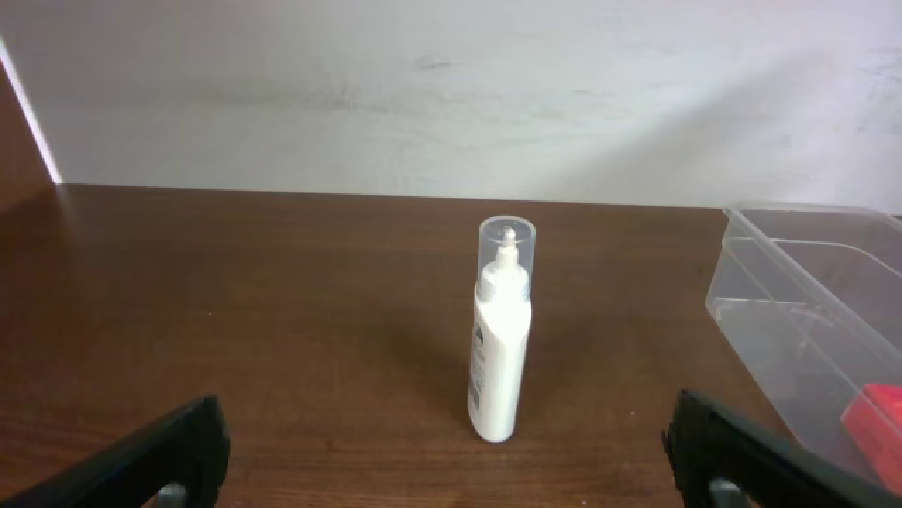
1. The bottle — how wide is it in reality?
Roughly 2.9cm
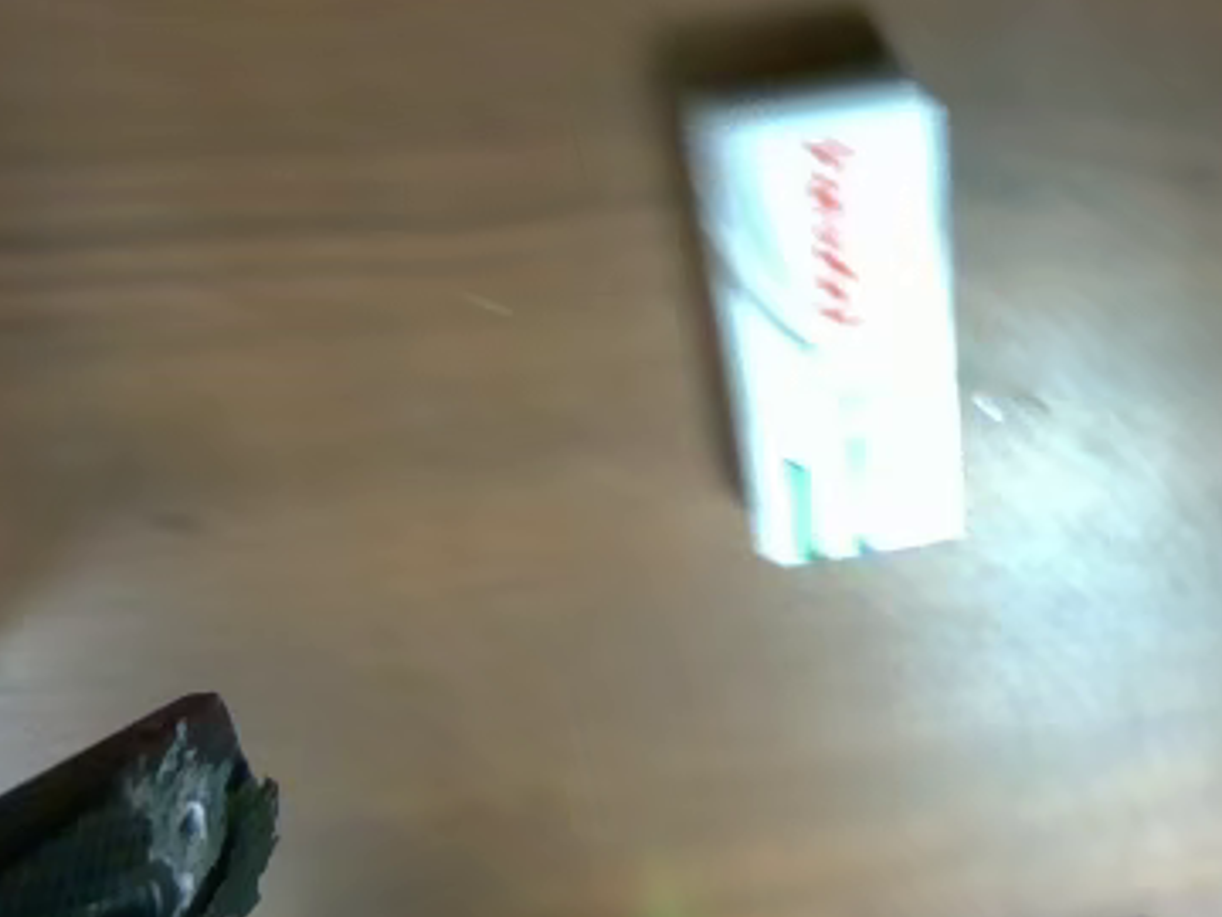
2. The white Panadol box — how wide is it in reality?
Roughly 5.6cm
